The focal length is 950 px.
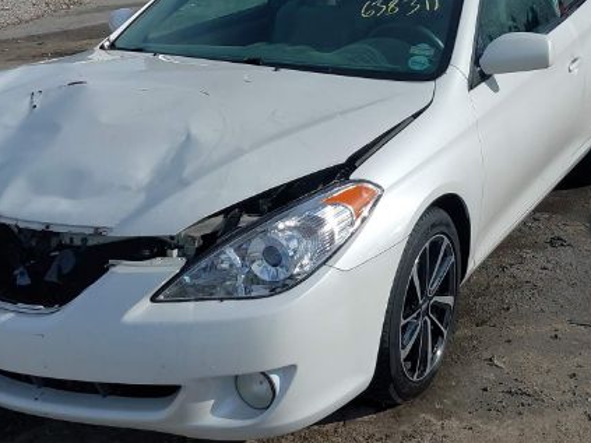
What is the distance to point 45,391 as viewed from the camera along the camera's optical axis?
294 cm

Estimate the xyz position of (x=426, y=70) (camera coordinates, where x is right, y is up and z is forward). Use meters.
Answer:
(0.52, 0.60, 3.75)

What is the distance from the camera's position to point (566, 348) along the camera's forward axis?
12.8ft

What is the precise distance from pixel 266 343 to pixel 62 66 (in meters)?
1.97

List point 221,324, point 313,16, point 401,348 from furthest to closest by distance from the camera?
1. point 313,16
2. point 401,348
3. point 221,324

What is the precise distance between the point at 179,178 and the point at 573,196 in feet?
11.5

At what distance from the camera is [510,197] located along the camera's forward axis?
4122mm

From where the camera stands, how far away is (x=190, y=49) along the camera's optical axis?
14.1 feet

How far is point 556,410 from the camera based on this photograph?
11.4 ft

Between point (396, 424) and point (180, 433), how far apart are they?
84cm

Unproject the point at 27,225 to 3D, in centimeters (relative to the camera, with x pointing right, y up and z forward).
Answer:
(-82, -1, 290)

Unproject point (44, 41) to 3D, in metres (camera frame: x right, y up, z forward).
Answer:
(-2.93, 2.10, 11.06)

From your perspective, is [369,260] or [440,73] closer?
[369,260]

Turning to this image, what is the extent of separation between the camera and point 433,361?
140 inches

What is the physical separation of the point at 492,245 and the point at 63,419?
6.40 ft

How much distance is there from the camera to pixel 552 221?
538cm

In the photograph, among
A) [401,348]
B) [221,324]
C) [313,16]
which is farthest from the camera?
[313,16]

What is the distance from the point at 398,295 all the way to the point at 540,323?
1.24m

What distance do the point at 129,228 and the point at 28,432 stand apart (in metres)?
0.94

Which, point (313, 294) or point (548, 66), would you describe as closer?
point (313, 294)

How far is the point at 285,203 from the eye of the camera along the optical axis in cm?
295

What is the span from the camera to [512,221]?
13.9 ft

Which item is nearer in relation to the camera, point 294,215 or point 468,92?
point 294,215
